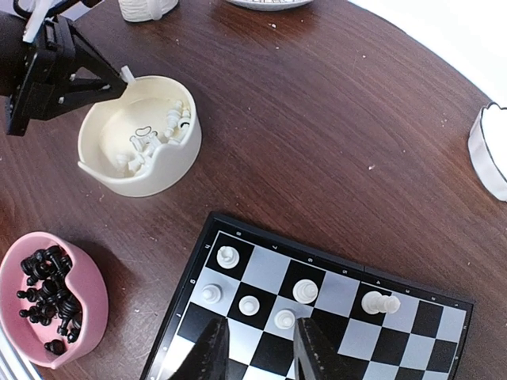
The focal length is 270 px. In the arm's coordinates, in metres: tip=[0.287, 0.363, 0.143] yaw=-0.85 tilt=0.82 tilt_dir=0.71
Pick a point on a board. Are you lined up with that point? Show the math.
Board: at (414, 343)
Where the gripper would land, going straight down: (260, 314)
Error right in the image ≈ 0.137 m
Error up in the image ≈ -0.042 m
Image right, in the arm's axes = (cos(yaw), sin(yaw)) = (cos(-0.85), sin(-0.85)) = (0.660, -0.751)
Image up, in the arm's axes = (-sin(yaw), cos(yaw)) = (0.751, 0.660)
Move = error right · image right + error up · image up = 0.137 · (0.660, -0.751) + (-0.042) · (0.751, 0.660) = (0.059, -0.131) m
New position = tip + move = (0.287, 0.363) + (0.059, -0.131) = (0.346, 0.232) m
Distance to move = √(0.059² + (-0.131)²) = 0.144 m
Lined up (within 0.02 m)? 0.144 ≥ 0.02, so no
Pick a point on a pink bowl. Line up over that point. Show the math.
Pink bowl: at (85, 277)
Where the gripper would land, going straight down: (260, 314)
Error right in the image ≈ -0.147 m
Error up in the image ≈ 0.020 m
Image right, in the arm's axes = (cos(yaw), sin(yaw)) = (cos(-0.85), sin(-0.85)) = (0.660, -0.751)
Image up, in the arm's axes = (-sin(yaw), cos(yaw)) = (0.751, 0.660)
Move = error right · image right + error up · image up = -0.147 · (0.660, -0.751) + 0.020 · (0.751, 0.660) = (-0.082, 0.124) m
New position = tip + move = (0.287, 0.363) + (-0.082, 0.124) = (0.205, 0.487) m
Distance to move = √((-0.082)² + 0.124²) = 0.149 m
Lined up to begin with (within 0.02 m)? 0.149 ≥ 0.02, so no
